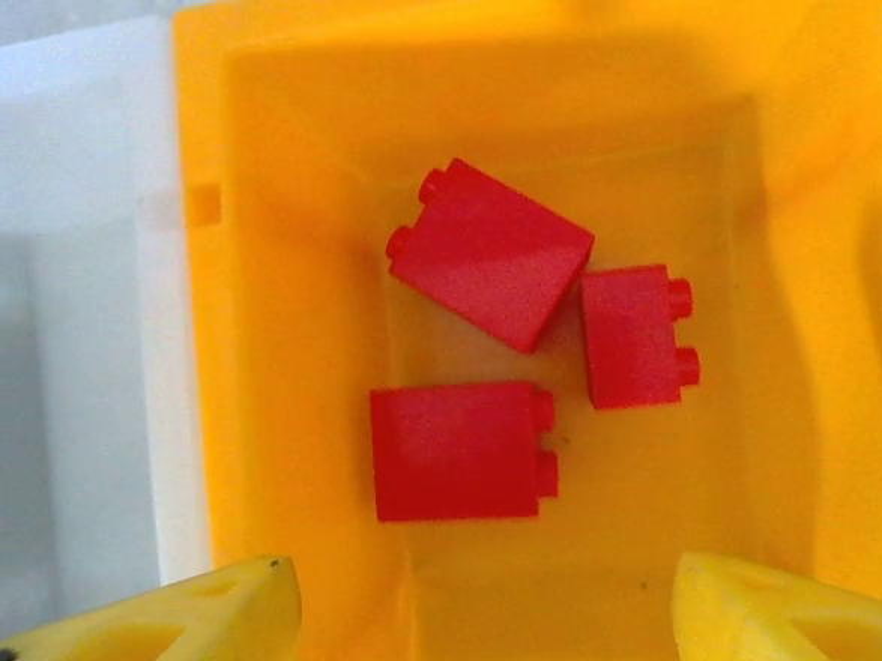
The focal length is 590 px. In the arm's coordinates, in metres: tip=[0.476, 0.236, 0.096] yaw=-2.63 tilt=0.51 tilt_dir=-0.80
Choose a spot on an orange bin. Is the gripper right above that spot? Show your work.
Orange bin: pixel (759, 146)
Spot straight below the gripper: (510, 521)
Gap right in the image ≈ 0.060 m
Gap up in the image ≈ 0.086 m
Image right, in the arm's axes = (cos(yaw), sin(yaw)) = (cos(-2.63), sin(-2.63)) = (-0.872, -0.490)
Image up, in the arm's axes = (-sin(yaw), cos(yaw)) = (0.490, -0.872)
Move = gap right · image right + gap up · image up = 0.060 · (-0.872, -0.490) + 0.086 · (0.490, -0.872) = (-0.010, -0.104) m
New position = tip + move = (0.476, 0.236) + (-0.010, -0.104) = (0.466, 0.132) m
Length of the move = √((-0.010)² + (-0.104)²) = 0.104 m
Lined up (within 0.02 m)? 0.104 ≥ 0.02, so no
